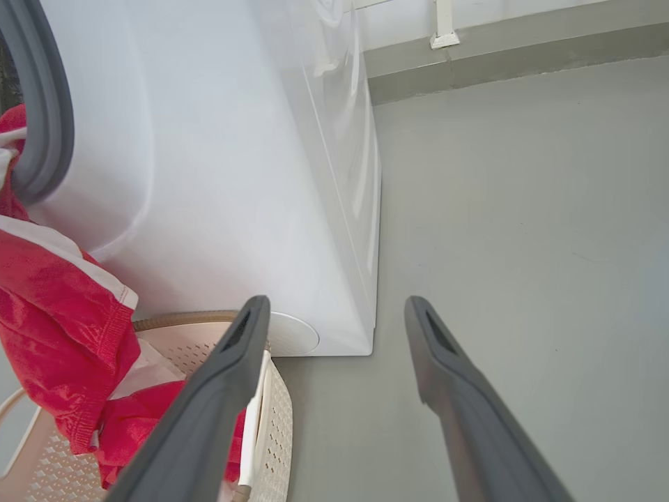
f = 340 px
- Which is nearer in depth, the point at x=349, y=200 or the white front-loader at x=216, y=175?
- the white front-loader at x=216, y=175
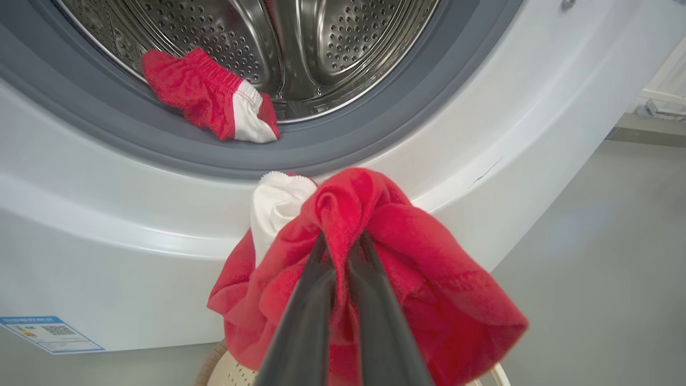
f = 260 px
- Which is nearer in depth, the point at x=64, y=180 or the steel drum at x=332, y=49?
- the point at x=64, y=180
